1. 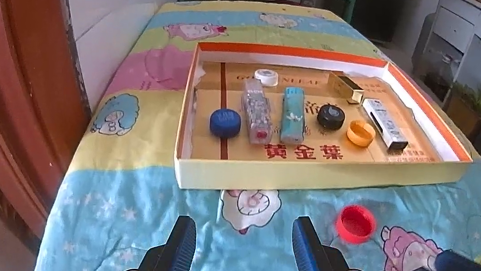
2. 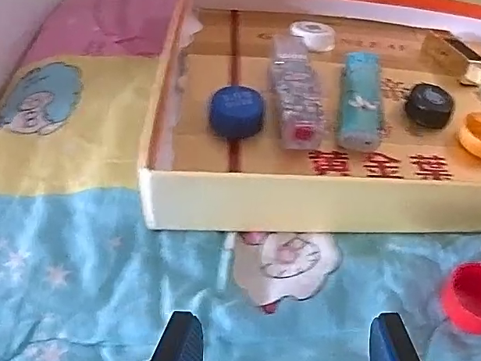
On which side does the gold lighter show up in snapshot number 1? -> right
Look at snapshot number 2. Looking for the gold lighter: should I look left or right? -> right
